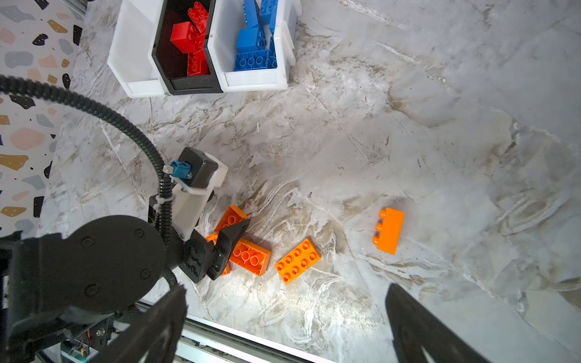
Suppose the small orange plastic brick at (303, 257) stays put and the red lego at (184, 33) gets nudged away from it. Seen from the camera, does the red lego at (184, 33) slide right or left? Left
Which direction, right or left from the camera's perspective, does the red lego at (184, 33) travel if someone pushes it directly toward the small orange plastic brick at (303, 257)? Right
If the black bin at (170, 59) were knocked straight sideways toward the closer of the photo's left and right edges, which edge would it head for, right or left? Left
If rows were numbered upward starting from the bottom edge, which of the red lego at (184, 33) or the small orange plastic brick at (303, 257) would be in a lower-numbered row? The small orange plastic brick
